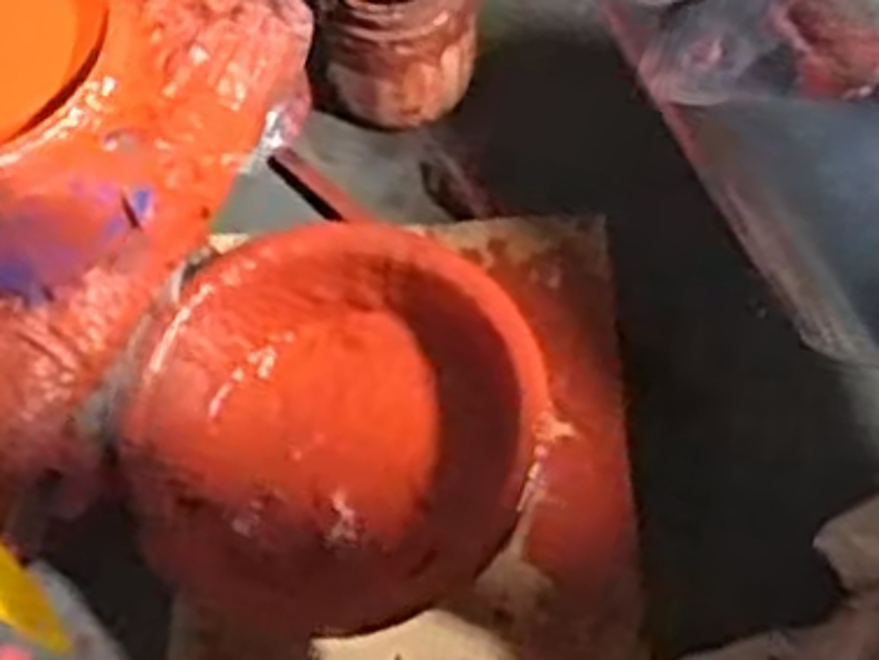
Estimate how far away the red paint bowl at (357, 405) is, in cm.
81.2
